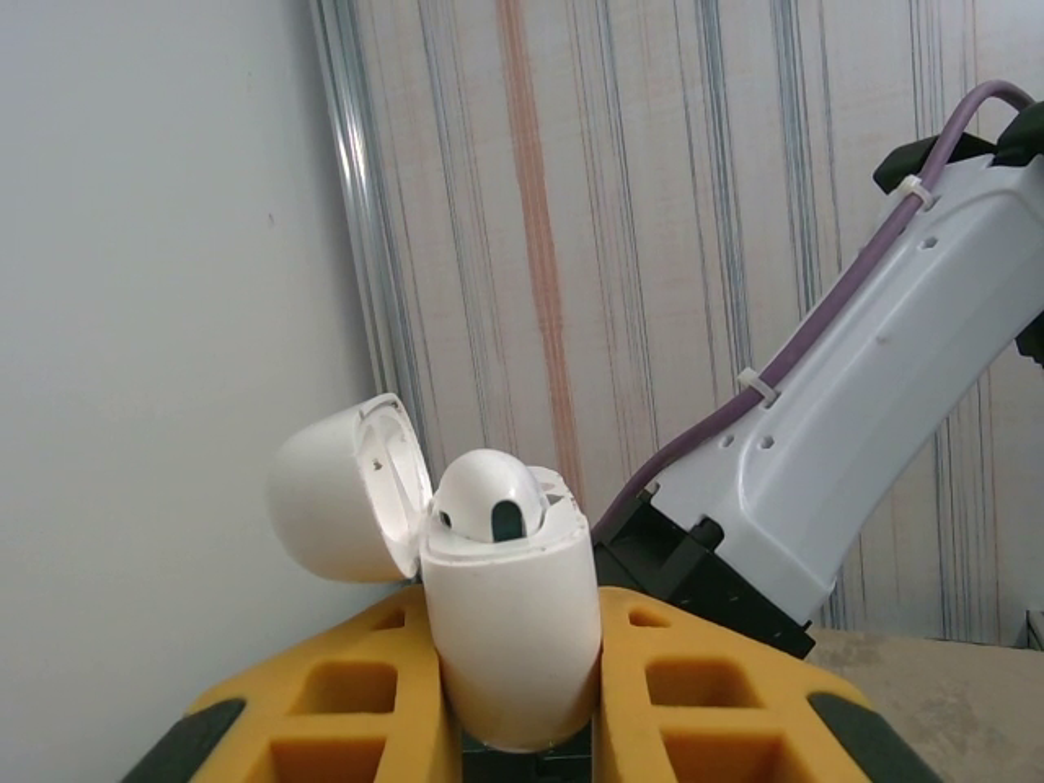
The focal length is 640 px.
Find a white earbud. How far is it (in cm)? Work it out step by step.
Position in the image: (491, 501)
Endpoints: (443, 481), (543, 514)
Apparent size = √((543 - 443)² + (514 - 481)²) = 105 px
True size ≈ 1.2 cm
Distance = focal length × true size / apparent size = 640 × 1.2 / 105 = 7.3 cm
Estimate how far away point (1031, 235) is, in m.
0.23
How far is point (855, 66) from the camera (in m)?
0.61
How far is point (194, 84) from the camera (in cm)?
73.1
